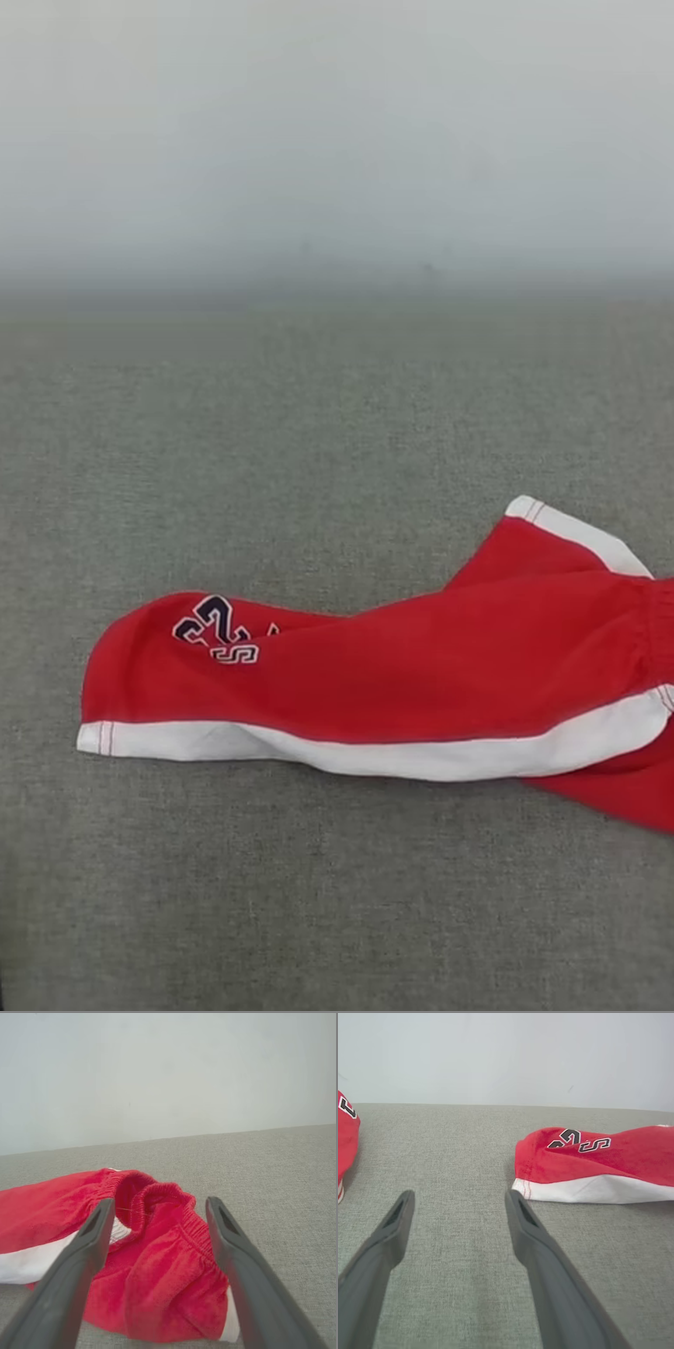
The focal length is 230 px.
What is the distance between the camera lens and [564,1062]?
1.847 ft

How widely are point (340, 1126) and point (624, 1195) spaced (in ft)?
0.888

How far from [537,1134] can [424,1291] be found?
0.169 m

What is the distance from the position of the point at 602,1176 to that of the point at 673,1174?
5.9cm

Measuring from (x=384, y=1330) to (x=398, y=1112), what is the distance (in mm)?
308

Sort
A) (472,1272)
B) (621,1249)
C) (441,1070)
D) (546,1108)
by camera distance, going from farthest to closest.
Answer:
(441,1070), (546,1108), (621,1249), (472,1272)

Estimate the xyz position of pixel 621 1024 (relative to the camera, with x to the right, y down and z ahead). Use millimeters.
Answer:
(248, -338, 544)

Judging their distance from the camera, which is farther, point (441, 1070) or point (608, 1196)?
point (441, 1070)

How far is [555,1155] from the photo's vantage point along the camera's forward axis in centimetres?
21.9

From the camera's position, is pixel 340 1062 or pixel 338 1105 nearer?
pixel 338 1105

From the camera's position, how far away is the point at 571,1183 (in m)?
0.209

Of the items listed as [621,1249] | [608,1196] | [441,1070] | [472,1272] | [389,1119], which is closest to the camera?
[472,1272]

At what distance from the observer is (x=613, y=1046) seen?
0.565m

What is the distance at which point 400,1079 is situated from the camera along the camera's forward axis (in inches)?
19.67

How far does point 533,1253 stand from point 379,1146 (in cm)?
23.2

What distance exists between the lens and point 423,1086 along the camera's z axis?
1.706ft

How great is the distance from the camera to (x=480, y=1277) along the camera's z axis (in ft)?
0.489

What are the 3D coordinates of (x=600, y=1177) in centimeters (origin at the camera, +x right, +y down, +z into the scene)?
(7.7, -0.3, 20.6)

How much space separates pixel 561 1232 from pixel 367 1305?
0.155 meters

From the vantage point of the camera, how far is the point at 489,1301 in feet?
0.459

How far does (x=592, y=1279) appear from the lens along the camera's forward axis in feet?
0.540

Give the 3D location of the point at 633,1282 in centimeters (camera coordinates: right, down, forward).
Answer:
(8.7, 7.0, 16.9)

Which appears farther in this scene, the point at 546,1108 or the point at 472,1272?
the point at 546,1108
